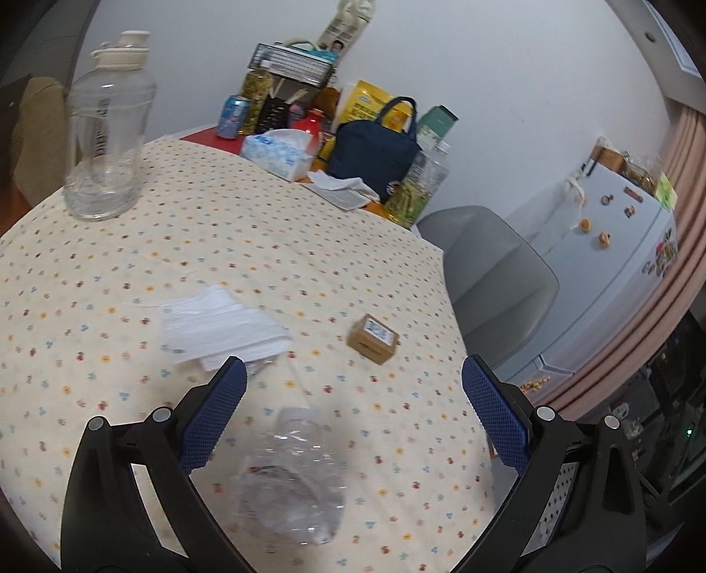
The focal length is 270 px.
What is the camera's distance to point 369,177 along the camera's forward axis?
0.644 metres

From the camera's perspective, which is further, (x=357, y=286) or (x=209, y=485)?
(x=357, y=286)

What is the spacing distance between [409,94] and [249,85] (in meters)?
0.544

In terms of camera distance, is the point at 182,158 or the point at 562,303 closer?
the point at 182,158

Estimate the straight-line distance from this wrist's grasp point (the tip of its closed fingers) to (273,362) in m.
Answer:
0.122

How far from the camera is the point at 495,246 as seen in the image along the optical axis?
2.322 ft

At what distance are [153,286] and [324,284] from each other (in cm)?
20.2

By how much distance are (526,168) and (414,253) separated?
83.5 cm

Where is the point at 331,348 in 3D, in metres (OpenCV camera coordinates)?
(-0.022, 0.067, 0.269)

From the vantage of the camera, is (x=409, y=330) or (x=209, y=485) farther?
(x=409, y=330)

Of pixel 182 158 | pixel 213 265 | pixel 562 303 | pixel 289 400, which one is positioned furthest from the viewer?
pixel 562 303

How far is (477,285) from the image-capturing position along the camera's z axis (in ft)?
2.351

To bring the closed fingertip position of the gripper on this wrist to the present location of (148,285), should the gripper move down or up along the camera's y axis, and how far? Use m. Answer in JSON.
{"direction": "up", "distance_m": 0.032}

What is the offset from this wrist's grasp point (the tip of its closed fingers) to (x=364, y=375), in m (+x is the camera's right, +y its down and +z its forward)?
(0.012, 0.060, 0.133)

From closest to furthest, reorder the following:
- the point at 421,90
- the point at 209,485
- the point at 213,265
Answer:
the point at 209,485
the point at 213,265
the point at 421,90

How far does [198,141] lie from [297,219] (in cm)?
35.6

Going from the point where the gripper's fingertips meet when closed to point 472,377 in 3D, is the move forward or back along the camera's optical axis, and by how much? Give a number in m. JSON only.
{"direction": "back", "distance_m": 0.031}

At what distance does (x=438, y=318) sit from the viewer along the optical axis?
41.3 centimetres

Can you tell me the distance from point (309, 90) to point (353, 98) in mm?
150

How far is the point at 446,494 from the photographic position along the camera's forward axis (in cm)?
19.1

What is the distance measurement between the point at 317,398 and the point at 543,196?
127.5 cm

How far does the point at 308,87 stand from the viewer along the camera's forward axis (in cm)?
67.4

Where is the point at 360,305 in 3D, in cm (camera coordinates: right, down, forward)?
(0.9, 2.9, 34.3)

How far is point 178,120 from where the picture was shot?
767 mm

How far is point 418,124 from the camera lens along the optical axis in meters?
0.818

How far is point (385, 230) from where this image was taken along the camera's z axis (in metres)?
0.556

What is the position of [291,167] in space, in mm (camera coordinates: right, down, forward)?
(-120, -225, 489)
